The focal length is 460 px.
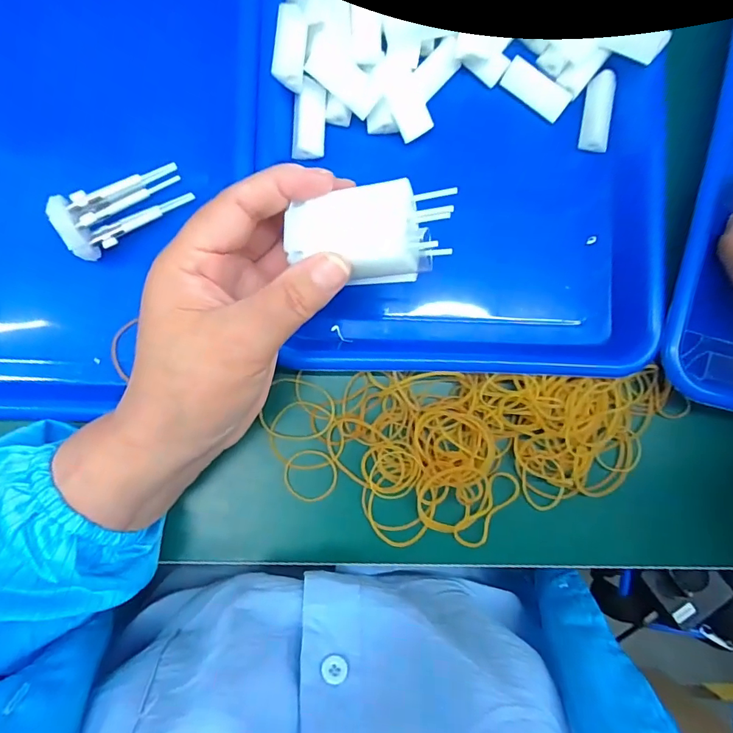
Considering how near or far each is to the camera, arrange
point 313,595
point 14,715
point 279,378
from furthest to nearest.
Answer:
point 279,378, point 313,595, point 14,715

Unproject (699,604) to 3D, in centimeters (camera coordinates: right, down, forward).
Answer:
(37.4, 26.8, 51.5)

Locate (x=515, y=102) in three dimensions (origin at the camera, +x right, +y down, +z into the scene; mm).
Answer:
(99, -176, 306)

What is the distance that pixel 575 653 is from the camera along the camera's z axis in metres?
0.24

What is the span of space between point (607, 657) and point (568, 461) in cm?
10.6

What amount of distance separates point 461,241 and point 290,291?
0.532ft

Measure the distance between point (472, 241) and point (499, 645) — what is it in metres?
0.24

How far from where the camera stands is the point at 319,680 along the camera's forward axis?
0.22 meters

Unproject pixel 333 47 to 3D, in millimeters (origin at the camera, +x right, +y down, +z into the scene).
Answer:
(-20, -191, 274)

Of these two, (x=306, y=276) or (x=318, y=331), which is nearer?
(x=306, y=276)

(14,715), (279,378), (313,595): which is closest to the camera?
(14,715)

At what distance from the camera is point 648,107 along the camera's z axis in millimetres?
285

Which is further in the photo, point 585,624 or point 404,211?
point 585,624

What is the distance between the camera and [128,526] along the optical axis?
22.7 centimetres

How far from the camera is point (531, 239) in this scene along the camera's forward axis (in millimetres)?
311

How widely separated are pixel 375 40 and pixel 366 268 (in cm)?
17.8

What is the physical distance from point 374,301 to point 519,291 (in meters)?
0.10

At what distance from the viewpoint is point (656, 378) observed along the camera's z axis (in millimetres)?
296

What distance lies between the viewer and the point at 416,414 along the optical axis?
0.29m

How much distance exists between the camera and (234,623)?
227 millimetres

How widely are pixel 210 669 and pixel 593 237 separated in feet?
1.07

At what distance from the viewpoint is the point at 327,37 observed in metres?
0.27

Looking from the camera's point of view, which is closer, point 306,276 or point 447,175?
point 306,276
